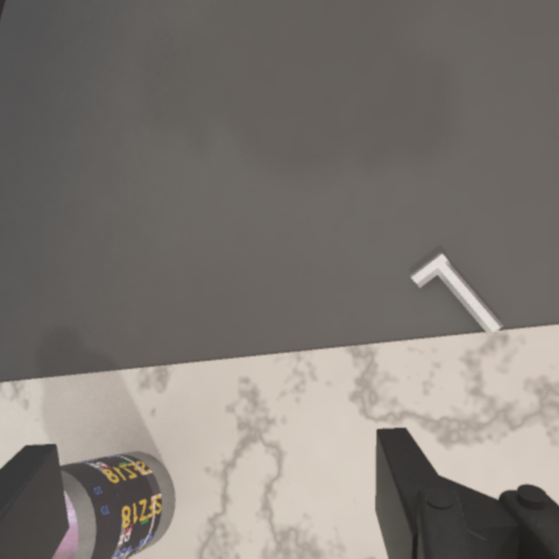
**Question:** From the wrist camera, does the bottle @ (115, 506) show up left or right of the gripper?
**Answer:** Left.

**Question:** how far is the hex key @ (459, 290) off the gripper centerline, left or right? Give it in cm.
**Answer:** Looks like 10.8 cm to the right.

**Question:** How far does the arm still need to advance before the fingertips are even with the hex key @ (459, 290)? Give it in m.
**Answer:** 0.161 m ahead.

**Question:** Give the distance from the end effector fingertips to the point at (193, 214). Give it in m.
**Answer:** Around 0.251 m, I'd say.

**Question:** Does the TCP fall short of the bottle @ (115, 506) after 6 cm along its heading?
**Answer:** yes

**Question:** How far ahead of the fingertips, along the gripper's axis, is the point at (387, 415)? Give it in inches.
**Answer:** 6.0 in in the pointing direction.

